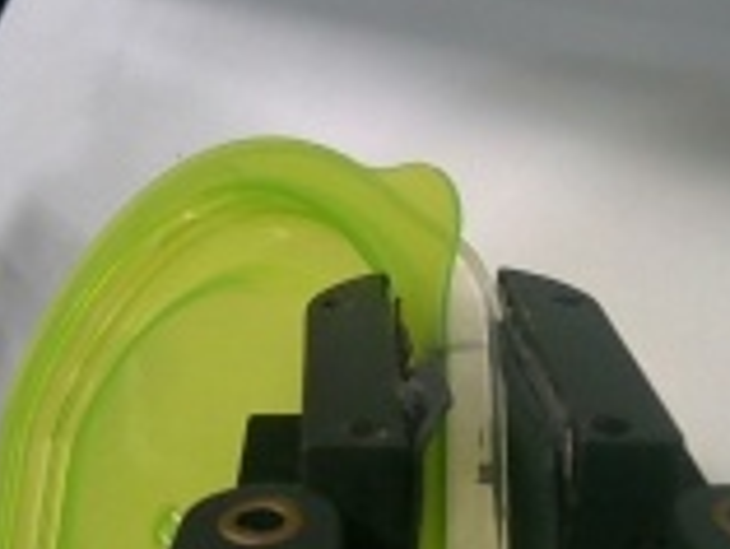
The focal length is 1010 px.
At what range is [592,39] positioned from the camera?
0.192 meters

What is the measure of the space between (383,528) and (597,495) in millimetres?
17

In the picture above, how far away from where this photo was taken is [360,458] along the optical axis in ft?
0.255

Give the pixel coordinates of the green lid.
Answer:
(216, 355)

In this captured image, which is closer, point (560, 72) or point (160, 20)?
point (560, 72)

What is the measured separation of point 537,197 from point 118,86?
21.9 cm

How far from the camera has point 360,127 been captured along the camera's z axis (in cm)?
24.2

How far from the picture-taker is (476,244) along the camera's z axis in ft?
0.647

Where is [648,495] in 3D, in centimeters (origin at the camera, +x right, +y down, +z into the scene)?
(2.2, 1.7, 7.7)

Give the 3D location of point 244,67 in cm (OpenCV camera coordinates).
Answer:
(-3.5, -6.0, 29.6)

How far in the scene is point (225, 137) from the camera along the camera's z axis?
0.957ft

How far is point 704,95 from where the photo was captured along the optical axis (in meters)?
0.167

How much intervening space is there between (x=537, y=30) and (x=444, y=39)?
0.029 meters

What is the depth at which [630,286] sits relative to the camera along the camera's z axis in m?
0.166

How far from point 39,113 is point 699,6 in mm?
310

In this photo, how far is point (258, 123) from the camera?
279mm
